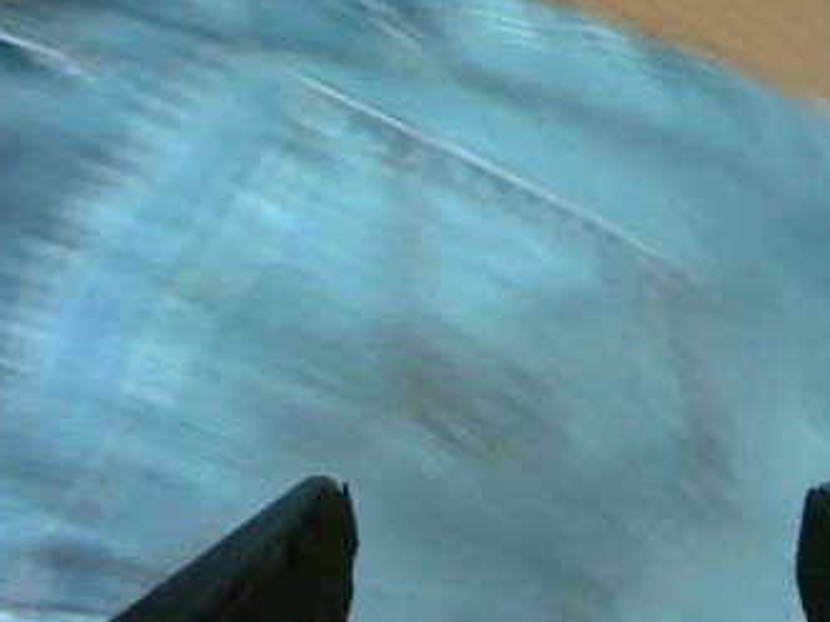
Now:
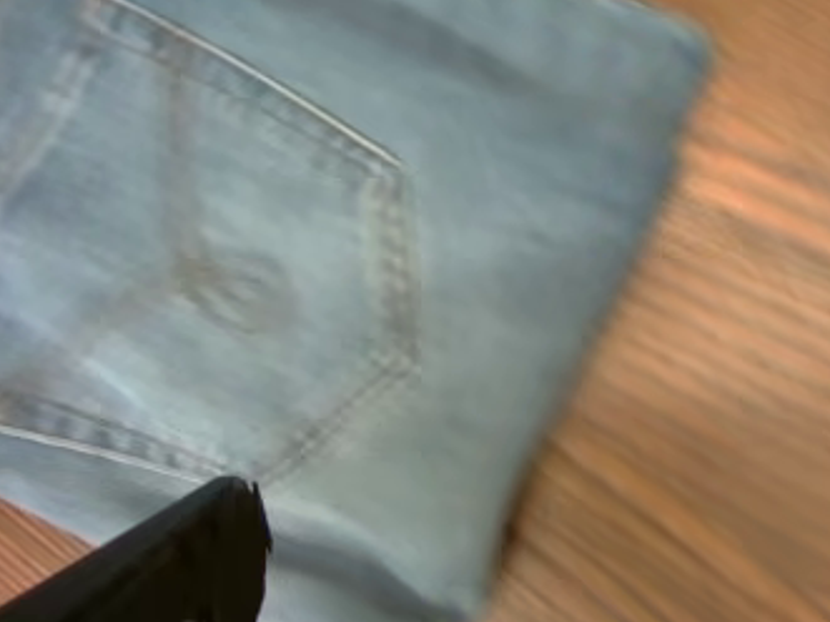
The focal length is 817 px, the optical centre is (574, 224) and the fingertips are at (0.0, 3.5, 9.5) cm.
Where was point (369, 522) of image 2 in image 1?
out of view
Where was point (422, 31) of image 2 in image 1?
[674, 142]
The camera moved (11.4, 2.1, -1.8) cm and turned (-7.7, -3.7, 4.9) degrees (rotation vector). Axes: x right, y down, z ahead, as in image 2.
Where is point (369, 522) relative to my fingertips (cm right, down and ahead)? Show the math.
Same point in image 1: out of view, so can't triangulate
Estimated depth: about 24.0 cm
Right of the camera = (x - centre x) * depth / focal length = (369 - 574) * 24.0 / 817 = -6.0 cm
Down from the camera = (y - centre y) * depth / focal length = (522 - 224) * 24.0 / 817 = 8.8 cm
Offset = (right, down, depth) - fingertips = (-6.0, 8.8, 24.0) - (0.0, 3.5, 9.5) = (-6.0, 5.3, 14.5) cm
Between the fingers? no
